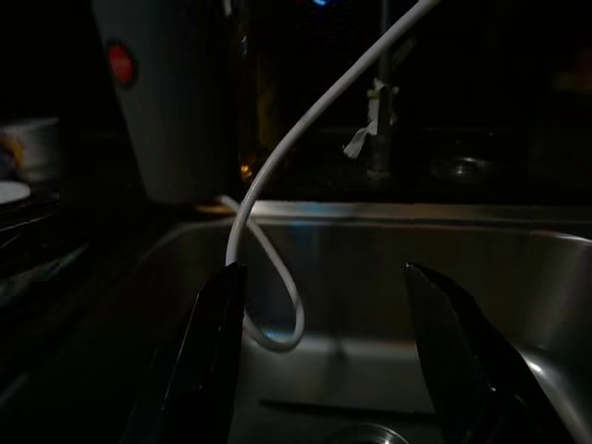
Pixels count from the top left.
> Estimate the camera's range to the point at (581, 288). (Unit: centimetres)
38.6 centimetres
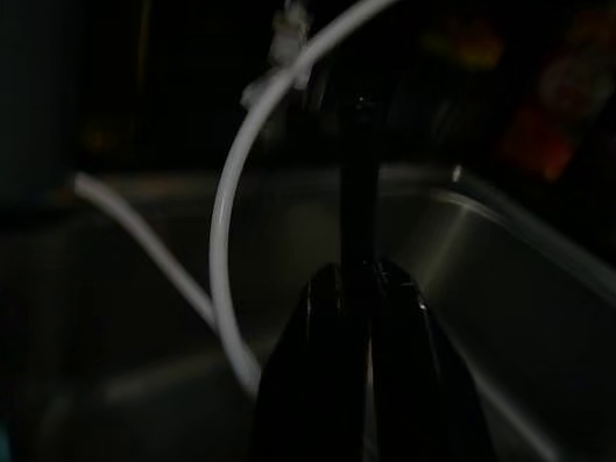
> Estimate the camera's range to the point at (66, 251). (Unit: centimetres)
32.4 centimetres
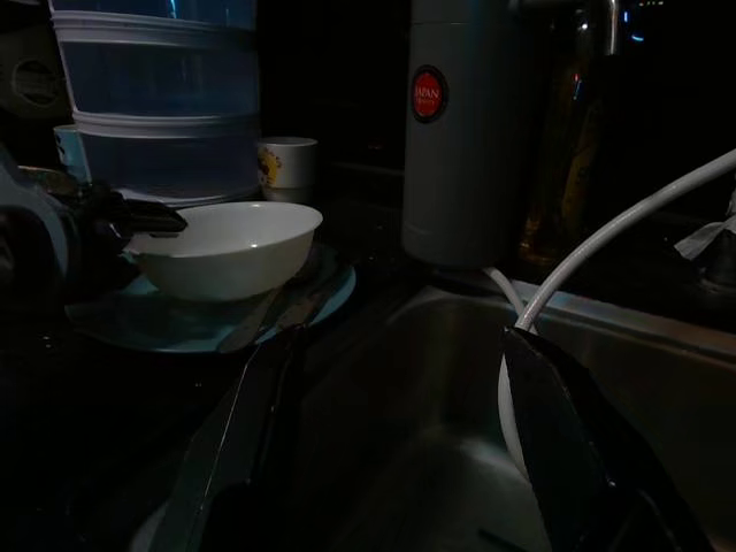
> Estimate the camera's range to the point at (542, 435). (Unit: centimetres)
8.6 centimetres
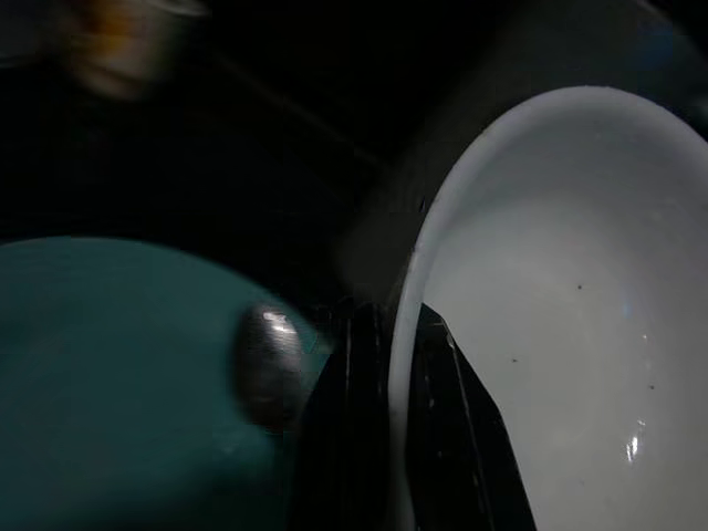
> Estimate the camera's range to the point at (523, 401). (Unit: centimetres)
13.1 centimetres
